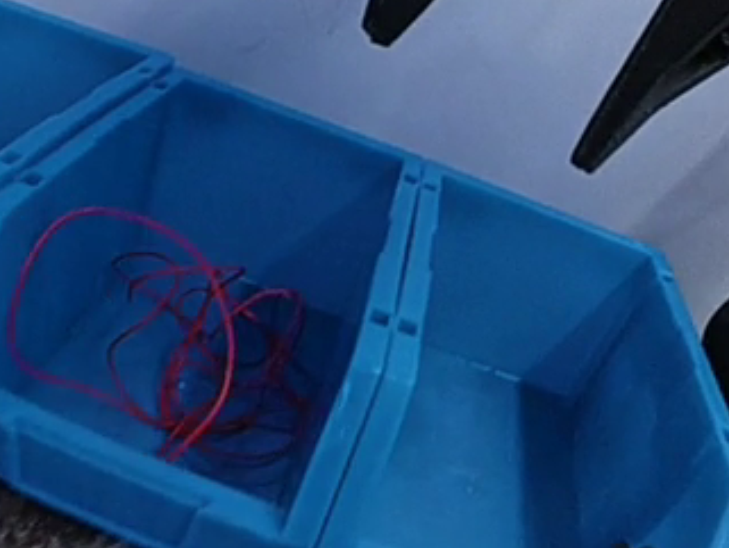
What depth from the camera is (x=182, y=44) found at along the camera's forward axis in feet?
1.84

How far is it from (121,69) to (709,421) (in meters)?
0.35

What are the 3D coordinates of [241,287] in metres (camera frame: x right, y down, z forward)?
(-0.073, 0.009, 0.461)

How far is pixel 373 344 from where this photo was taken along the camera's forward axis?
266mm

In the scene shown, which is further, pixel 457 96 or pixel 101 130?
pixel 457 96

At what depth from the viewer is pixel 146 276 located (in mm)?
433

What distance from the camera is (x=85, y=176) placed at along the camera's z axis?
1.045ft

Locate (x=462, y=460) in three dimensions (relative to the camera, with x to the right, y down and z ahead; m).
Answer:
(0.050, 0.097, 0.397)

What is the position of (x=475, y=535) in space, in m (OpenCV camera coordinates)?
(0.052, 0.125, 0.355)

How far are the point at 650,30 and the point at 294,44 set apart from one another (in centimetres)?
38.8

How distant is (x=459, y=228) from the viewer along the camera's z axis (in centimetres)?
43.4

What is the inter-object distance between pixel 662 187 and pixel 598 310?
0.17m

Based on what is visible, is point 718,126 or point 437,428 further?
point 718,126

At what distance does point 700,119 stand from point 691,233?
9.2 cm

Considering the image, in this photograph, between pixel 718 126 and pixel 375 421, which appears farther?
pixel 718 126

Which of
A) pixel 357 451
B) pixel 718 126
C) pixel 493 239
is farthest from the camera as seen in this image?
pixel 718 126

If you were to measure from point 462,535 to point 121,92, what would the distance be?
0.867ft

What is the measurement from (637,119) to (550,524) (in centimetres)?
24.2

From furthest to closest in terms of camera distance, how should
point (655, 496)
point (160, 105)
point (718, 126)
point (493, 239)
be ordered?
point (718, 126) → point (493, 239) → point (160, 105) → point (655, 496)

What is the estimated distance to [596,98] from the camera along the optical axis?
1.722 feet

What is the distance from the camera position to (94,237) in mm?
361

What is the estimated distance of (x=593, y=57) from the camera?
512 millimetres

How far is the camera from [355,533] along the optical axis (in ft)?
0.84
